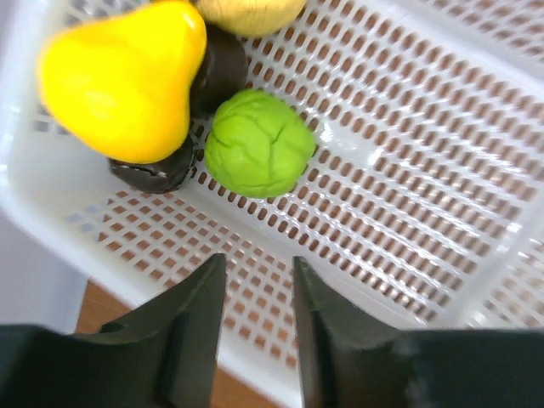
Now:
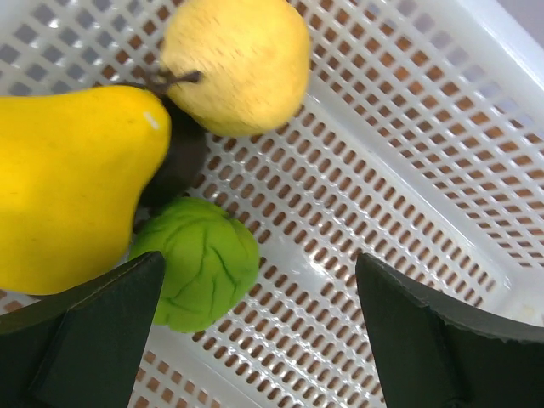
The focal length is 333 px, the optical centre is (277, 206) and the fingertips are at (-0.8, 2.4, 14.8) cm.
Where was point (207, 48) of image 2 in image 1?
out of view
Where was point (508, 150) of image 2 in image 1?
out of view
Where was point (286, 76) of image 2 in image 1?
out of view
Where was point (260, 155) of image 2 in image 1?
[295, 51]
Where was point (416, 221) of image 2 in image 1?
[469, 77]
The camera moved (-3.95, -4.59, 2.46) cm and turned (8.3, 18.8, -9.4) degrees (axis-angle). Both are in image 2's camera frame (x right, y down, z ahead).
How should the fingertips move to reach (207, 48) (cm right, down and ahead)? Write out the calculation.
Same point in image 1: out of view, so can't triangulate
Estimated depth ≈ 13.7 cm
Right of the camera = (x - centre x) * depth / focal length = (207 - 277) * 13.7 / 333 = -2.9 cm
Down from the camera = (y - centre y) * depth / focal length = (48 - 206) * 13.7 / 333 = -6.5 cm
Offset = (right, down, depth) - fingertips = (-2.9, -6.5, 13.7) - (-0.8, 2.4, 14.8) = (-2.1, -8.9, -1.1) cm
Between the fingers? no
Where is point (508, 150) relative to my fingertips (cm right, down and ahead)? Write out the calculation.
Same point in image 1: out of view, so can't triangulate
Estimated depth ≈ 16.4 cm
Right of the camera ≈ 11.6 cm
Down from the camera ≈ -2.8 cm
Offset = (right, down, depth) - fingertips = (11.6, -2.8, 16.4) - (-0.8, 2.4, 14.8) = (12.4, -5.2, 1.6) cm
Between the fingers? no
